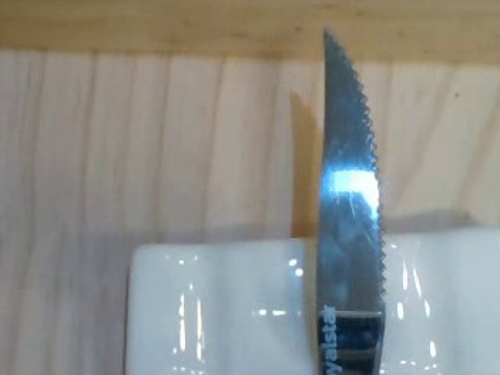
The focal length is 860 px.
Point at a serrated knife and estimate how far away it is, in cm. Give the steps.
Position in the image: (351, 220)
Opposite edges: (318, 303), (383, 303)
Size in pixels = 383 - 318 = 65 px
Actual size ≈ 1.7 cm
Depth = focal length · actual size / size in pixels = 860 · 1.7 / 65 = 22.5 cm
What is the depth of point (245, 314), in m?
0.24
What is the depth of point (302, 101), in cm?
26.9
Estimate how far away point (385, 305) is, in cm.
23.4
